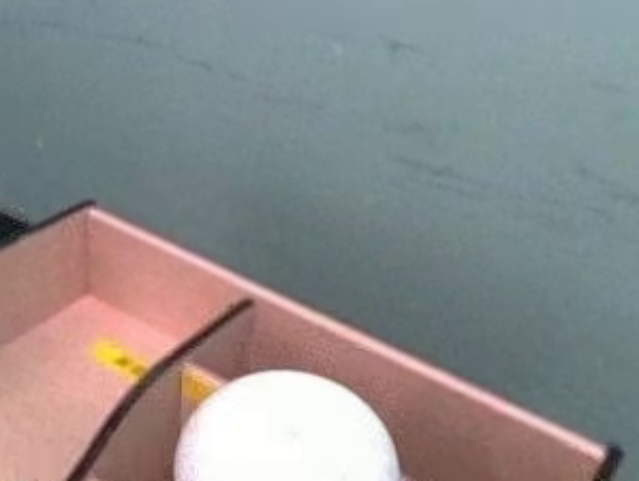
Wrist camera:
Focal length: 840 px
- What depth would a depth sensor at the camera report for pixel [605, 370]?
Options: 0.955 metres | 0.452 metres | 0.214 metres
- 0.452 metres
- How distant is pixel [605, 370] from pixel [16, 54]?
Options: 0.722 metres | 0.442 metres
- 0.442 metres
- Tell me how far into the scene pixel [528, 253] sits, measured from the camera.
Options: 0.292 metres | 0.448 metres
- 0.448 metres
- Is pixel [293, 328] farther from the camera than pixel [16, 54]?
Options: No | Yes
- No
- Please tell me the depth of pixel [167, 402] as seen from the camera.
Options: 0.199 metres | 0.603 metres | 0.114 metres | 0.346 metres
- 0.346 metres
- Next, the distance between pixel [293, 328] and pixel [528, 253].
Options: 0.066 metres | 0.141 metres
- 0.141 metres
